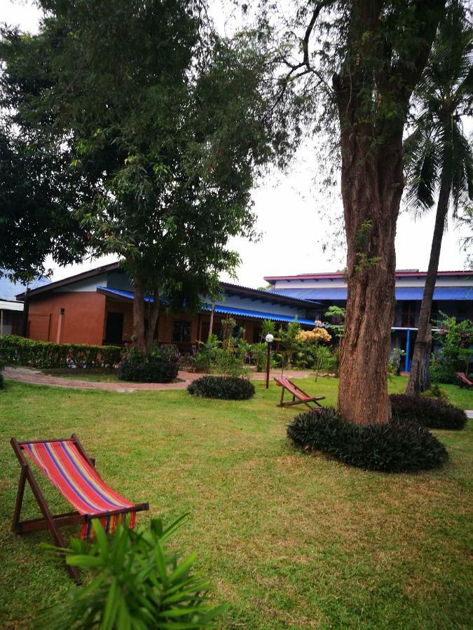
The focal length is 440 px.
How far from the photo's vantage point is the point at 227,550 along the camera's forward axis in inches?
129

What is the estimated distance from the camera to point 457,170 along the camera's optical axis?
1120 cm

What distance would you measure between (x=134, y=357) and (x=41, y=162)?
6.51 metres

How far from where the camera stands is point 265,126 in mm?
6410

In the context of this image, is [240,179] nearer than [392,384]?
Yes

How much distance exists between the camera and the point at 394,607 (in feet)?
8.86

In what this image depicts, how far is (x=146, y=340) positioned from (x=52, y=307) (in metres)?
8.33

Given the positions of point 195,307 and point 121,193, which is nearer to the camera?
point 121,193

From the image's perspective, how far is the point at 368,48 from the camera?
16.1ft

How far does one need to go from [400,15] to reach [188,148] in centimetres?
329

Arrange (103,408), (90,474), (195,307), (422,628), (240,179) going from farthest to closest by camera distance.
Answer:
(195,307), (103,408), (240,179), (90,474), (422,628)

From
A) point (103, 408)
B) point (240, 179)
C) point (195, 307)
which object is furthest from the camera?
point (195, 307)

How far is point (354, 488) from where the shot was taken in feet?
15.9

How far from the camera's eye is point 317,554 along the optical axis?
3309 millimetres

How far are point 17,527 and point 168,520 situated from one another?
3.83 feet

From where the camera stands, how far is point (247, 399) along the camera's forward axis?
36.8ft

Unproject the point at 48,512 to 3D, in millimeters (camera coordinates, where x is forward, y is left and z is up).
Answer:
(2928, 1263, -1322)

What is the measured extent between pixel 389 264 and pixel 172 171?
27.4 ft

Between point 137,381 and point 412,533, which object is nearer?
point 412,533

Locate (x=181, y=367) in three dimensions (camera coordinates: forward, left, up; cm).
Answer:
(1770, 224, -212)

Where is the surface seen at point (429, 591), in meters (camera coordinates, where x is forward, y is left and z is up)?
(2.90, -1.28, -1.83)

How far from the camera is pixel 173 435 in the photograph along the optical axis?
676cm

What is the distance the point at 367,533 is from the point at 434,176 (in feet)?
39.0
